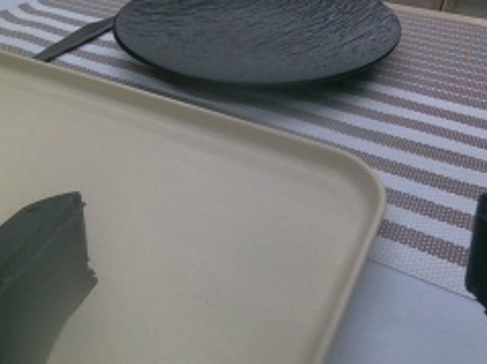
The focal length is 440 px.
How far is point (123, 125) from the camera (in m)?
0.25
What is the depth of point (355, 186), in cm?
20.6
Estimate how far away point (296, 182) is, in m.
0.21
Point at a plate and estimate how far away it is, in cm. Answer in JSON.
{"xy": [259, 25], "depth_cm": 34.9}
